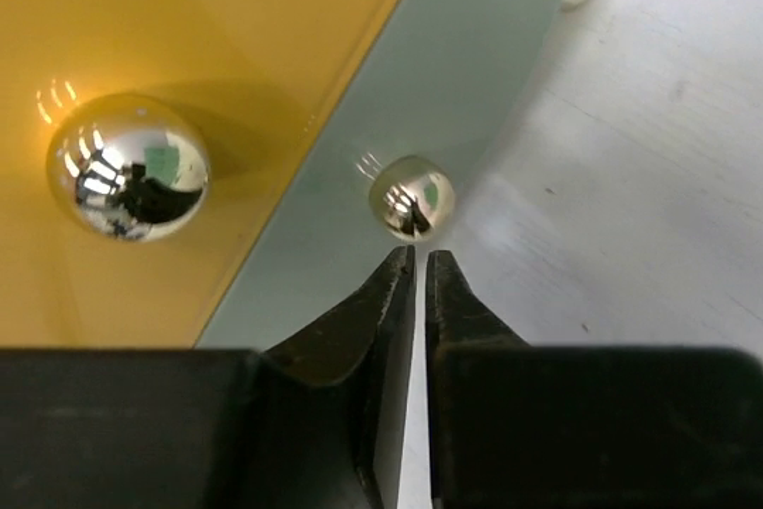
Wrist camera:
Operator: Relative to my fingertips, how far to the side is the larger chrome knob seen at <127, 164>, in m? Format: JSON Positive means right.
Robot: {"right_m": -0.040}
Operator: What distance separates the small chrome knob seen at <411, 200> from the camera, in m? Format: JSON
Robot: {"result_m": 0.145}
